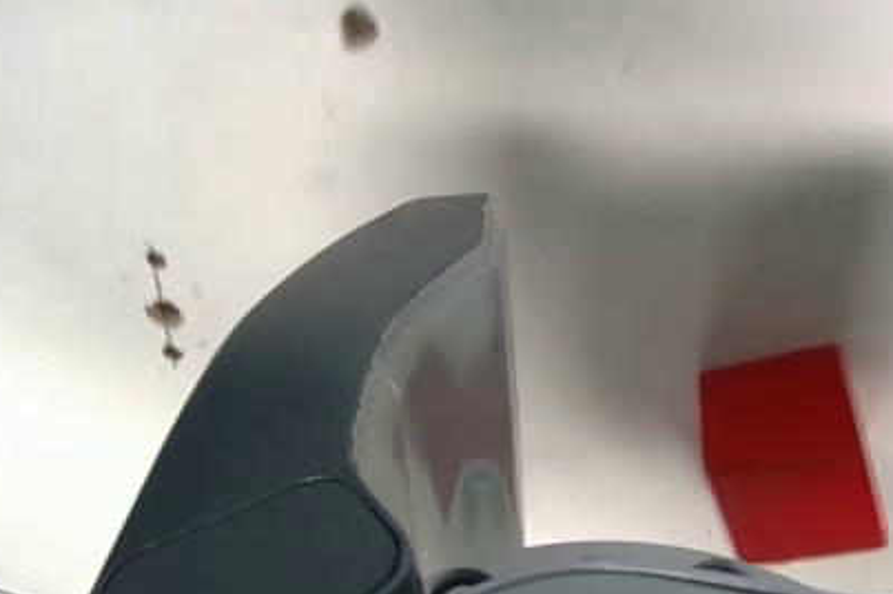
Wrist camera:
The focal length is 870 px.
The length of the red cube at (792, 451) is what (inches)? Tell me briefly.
The actual length of the red cube at (792, 451) is close to 2.1 inches.
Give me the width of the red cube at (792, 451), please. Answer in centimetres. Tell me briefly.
Width-wise, the red cube at (792, 451) comes in at 3.8 centimetres.
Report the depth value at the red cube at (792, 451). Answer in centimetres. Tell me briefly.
Along the camera's viewing axis, the red cube at (792, 451) is 20.9 centimetres out.
